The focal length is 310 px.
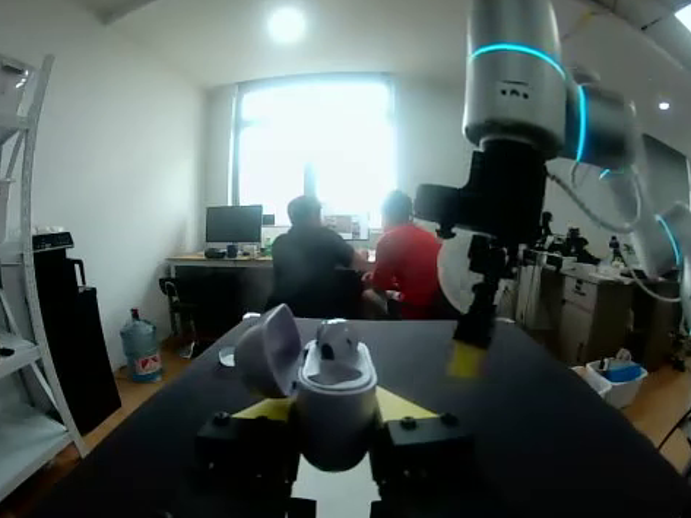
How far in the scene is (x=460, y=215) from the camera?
23.0 centimetres

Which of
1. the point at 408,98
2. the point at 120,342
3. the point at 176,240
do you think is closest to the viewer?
the point at 120,342

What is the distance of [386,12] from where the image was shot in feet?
5.530

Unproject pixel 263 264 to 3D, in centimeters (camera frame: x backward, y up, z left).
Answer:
(-213.5, -3.9, 58.1)

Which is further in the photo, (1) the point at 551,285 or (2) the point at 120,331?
(1) the point at 551,285

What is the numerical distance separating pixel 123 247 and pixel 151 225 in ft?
1.187

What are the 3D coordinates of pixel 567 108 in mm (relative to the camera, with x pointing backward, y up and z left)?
(-196, 136, -197)

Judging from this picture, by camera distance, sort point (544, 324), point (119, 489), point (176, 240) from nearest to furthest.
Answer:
1. point (119, 489)
2. point (544, 324)
3. point (176, 240)

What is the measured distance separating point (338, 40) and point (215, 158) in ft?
5.526

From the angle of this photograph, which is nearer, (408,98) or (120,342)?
(120,342)

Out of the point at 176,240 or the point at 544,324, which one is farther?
the point at 176,240

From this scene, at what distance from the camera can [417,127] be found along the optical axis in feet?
8.798

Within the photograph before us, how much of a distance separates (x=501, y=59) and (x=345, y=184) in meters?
2.710

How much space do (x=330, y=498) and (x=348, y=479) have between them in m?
0.029

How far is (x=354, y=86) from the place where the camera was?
268.9 centimetres

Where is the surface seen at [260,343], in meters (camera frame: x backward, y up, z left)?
(-0.088, -0.025, 0.026)

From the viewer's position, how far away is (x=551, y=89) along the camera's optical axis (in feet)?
0.587

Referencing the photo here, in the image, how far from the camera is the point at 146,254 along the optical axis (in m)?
2.059

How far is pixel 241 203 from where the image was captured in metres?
2.972

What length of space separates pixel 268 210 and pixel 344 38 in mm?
1784

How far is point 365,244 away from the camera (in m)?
2.886

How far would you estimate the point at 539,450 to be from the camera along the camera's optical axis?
242mm

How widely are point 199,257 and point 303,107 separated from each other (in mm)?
1738
